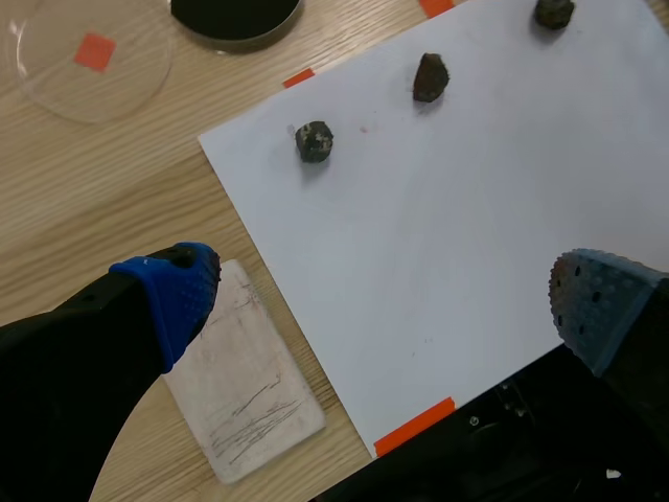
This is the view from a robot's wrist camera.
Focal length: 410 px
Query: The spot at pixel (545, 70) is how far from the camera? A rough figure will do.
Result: 10 inches
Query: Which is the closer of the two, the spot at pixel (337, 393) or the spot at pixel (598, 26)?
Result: The spot at pixel (337, 393)
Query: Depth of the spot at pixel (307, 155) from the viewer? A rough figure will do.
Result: 9 inches
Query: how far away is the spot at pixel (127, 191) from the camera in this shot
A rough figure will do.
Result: 9 inches
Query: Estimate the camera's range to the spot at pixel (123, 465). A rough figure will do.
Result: 8 inches
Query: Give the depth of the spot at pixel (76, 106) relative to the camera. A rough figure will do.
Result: 9 inches
